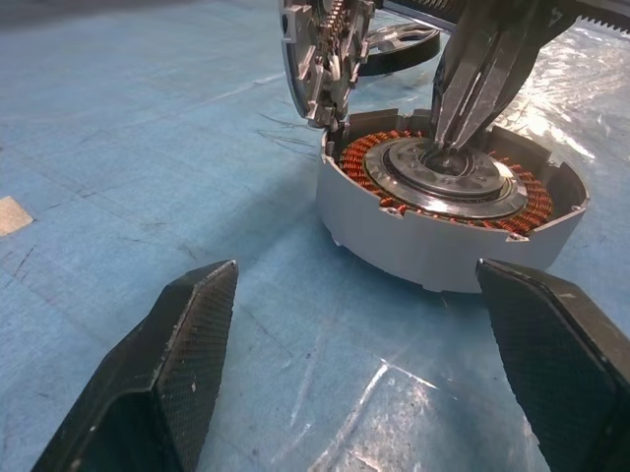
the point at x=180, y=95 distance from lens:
9.6 inches.
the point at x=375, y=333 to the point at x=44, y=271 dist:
4.2 inches.
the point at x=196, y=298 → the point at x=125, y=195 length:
4.1 inches.
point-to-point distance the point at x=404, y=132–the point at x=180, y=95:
6.0 inches.
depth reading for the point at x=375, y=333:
4.6 inches.
